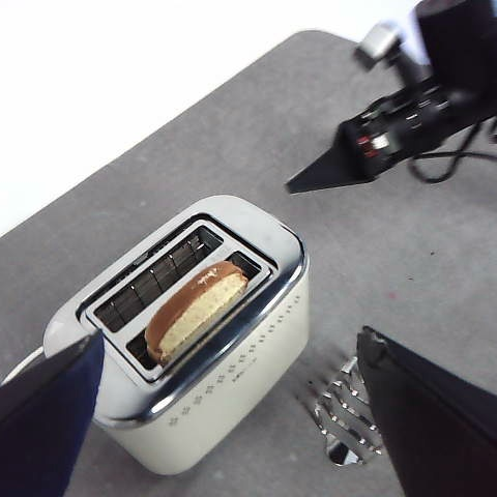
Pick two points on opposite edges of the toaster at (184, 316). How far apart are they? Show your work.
Actual span: about 21.7 cm
Endpoints: (125, 254), (262, 398)
Apparent span = sqrt((262 - 125)^2 + (398 - 254)^2) = 199 px
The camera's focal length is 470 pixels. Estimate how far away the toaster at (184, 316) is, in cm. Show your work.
Depth = focal length * actual span / apparent span = 470 * 21.7 / 199 = 51.3 cm
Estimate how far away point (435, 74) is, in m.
0.396
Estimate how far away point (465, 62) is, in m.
0.375
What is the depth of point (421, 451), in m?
0.097
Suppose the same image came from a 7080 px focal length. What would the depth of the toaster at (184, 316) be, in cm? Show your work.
Depth = focal length * actual span / apparent span = 7080 * 21.7 / 199 = 772.0 cm
